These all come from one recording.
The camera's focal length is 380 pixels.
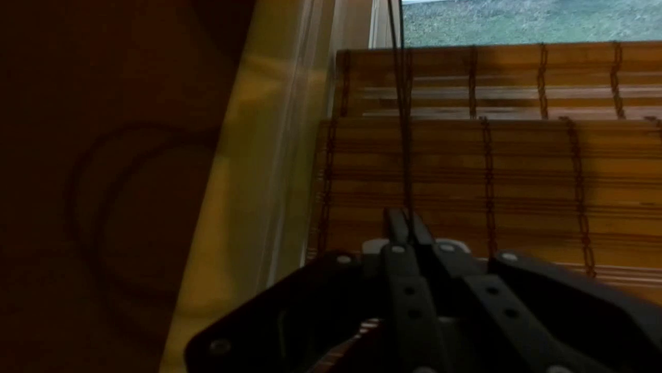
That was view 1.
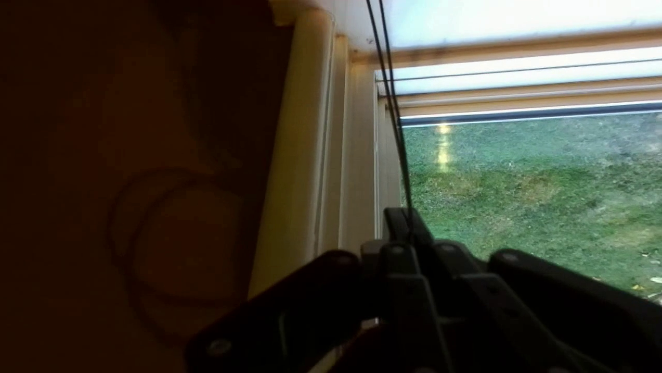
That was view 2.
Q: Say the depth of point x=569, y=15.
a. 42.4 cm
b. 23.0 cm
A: a. 42.4 cm
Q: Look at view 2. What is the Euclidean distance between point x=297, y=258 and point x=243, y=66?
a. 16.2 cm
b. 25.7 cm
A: b. 25.7 cm
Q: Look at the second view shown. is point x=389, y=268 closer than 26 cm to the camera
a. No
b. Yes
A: b. Yes
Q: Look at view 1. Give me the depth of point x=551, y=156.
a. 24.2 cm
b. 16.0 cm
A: a. 24.2 cm
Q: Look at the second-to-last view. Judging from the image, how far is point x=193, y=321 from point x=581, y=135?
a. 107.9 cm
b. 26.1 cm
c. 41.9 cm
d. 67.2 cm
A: b. 26.1 cm
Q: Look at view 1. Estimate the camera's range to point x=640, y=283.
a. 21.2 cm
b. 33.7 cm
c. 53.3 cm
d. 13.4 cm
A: a. 21.2 cm
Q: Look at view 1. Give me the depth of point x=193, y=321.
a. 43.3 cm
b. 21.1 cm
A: b. 21.1 cm
